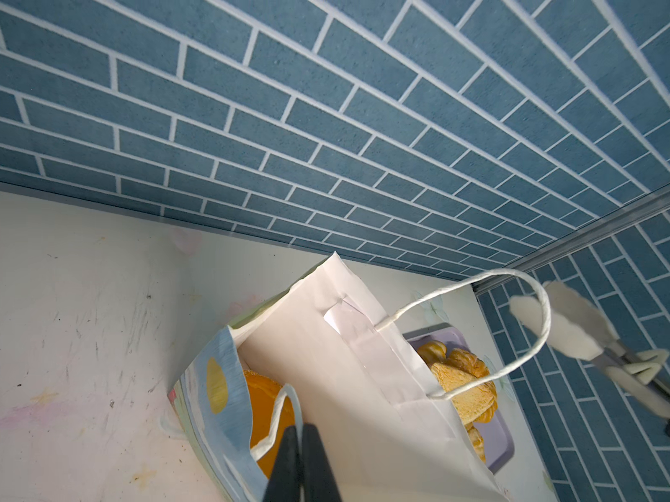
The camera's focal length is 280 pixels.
Looking at this photo, what's the depth of the spot at [21, 456] (cm)?
approx. 23.1 centimeters
Looking at this photo, what's the depth of the spot at [92, 465] (cm)?
approx. 25.7 centimeters
Looking at this photo, what's the depth of the spot at [124, 45] (cm)?
approx. 27.5 centimeters
Looking at this photo, what's the depth of the spot at [94, 55] (cm)?
approx. 27.4 centimeters
Looking at this photo, what's the depth of the spot at [261, 54] (cm)?
approx. 30.9 centimeters
